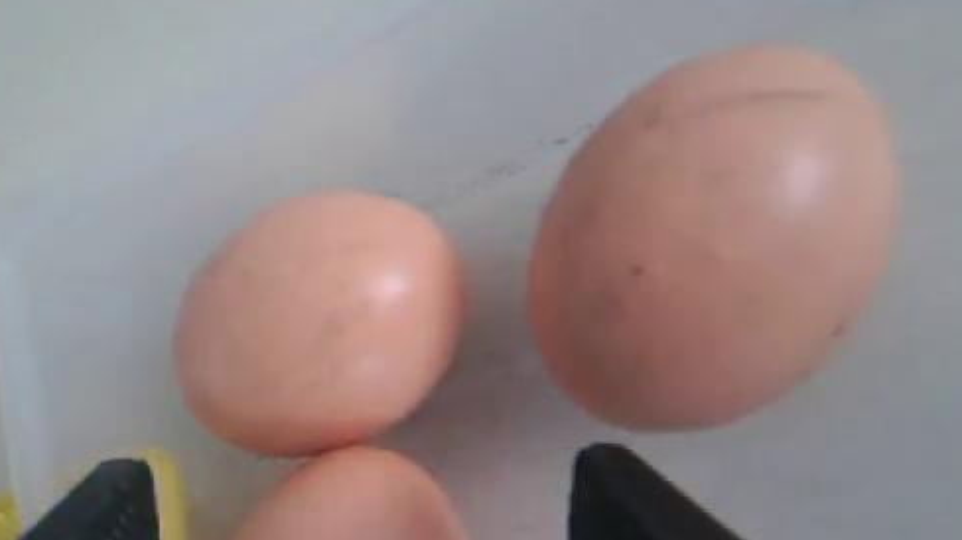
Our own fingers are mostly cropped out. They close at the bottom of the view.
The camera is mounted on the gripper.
Compute the depth of the brown egg near (710, 253) in camera coordinates. Use a full sentence. The brown egg near (710, 253) has a depth from the camera of 118 millimeters.
Looking at the image, does the brown egg near (710, 253) sit to the right of the end effector? (Y/N) Y
